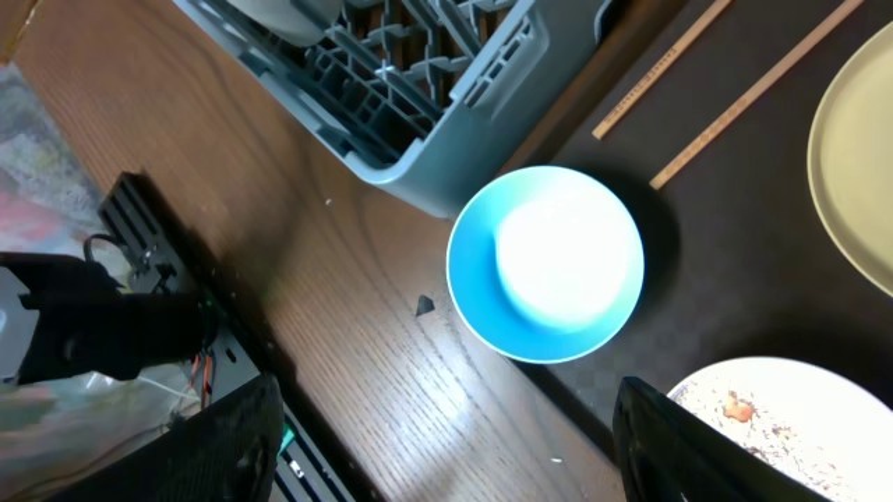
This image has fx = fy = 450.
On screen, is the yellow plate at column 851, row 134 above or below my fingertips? above
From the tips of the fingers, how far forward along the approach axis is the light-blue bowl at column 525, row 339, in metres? 0.174 metres
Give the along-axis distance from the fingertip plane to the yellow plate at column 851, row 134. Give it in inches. 7.4 inches
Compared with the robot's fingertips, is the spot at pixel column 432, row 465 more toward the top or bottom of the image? bottom
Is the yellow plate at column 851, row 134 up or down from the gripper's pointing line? up
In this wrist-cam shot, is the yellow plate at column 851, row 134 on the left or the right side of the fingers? right
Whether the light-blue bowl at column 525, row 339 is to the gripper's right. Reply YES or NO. YES
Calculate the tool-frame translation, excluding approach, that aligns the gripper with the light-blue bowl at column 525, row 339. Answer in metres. right: 0.053 metres, down: 0.106 metres
